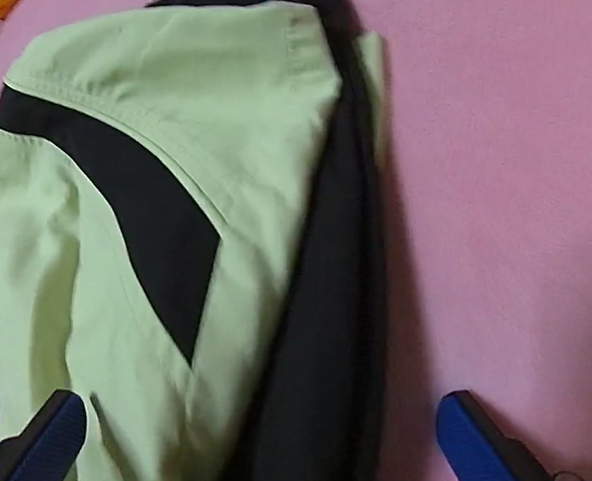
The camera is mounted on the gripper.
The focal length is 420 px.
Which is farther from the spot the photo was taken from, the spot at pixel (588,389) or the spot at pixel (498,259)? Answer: spot at pixel (498,259)
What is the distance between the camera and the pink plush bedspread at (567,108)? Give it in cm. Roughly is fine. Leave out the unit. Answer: 10
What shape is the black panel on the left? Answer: A curved band with a pointed end
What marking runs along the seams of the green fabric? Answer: Lines of stitching run along the seams.
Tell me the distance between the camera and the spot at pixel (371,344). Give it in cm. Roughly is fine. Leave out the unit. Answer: 10
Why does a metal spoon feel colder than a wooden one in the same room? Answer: Metal conducts heat away from your hand faster than wood does.
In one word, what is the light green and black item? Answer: Clothing
